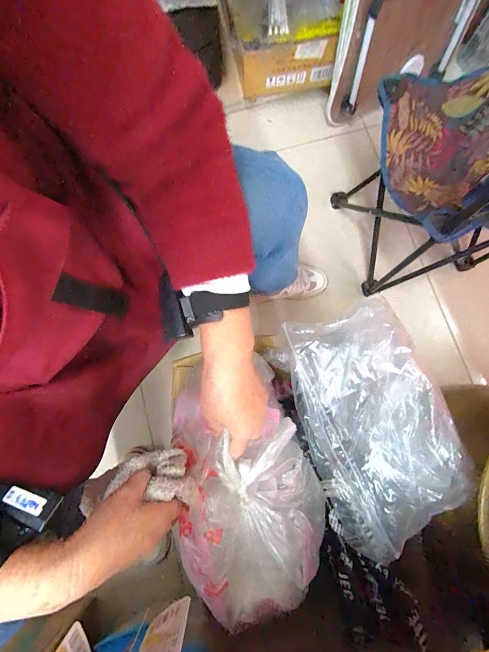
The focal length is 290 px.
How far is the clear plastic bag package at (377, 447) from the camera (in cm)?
41.5
